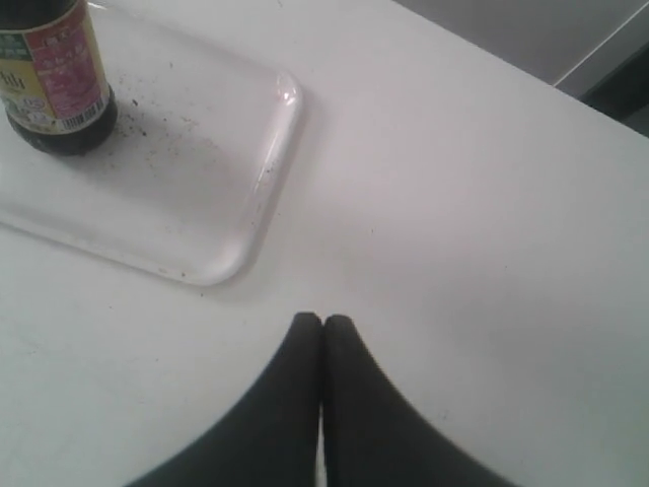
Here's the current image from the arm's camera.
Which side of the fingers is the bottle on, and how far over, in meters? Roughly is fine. left: 0.15
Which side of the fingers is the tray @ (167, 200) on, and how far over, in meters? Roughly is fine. left: 0.11
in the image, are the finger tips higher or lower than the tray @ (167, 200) lower
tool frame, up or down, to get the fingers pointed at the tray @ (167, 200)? down
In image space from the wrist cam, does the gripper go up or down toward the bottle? up
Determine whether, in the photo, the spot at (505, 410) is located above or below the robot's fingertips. below
